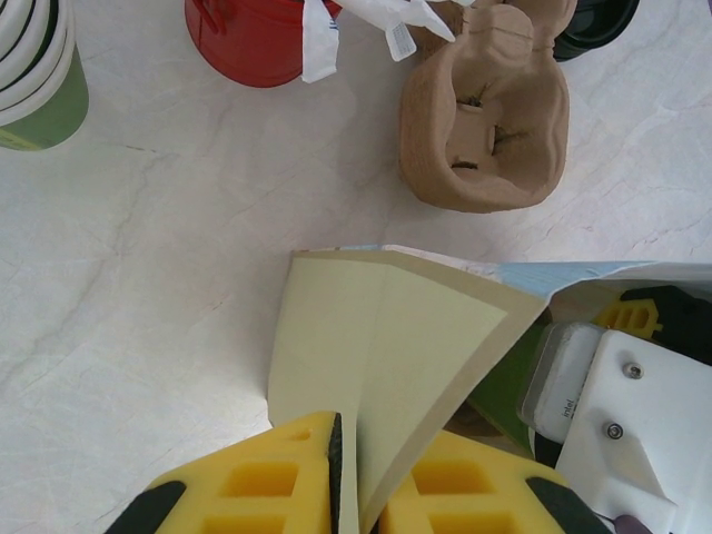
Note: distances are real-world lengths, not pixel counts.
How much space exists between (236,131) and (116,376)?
18.1cm

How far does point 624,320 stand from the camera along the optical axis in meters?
0.206

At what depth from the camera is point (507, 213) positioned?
385mm

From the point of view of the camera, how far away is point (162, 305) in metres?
0.289

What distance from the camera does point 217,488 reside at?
6.1 centimetres

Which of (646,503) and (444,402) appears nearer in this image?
(444,402)

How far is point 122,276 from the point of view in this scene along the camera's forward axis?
280 millimetres

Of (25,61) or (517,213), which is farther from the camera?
(517,213)

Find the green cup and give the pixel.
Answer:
(506,383)

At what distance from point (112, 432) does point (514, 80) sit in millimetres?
353

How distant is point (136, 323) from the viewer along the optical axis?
28.3cm

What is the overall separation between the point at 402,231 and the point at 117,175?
0.673ft

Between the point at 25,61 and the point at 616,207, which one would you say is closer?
the point at 25,61

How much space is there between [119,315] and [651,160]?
0.510 metres

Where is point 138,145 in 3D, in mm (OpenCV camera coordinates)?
(-136, -79, 279)

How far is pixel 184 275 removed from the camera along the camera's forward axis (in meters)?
0.293

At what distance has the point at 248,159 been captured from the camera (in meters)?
0.304

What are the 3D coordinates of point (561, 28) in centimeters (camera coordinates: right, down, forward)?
(14.0, -15.9, 28.6)
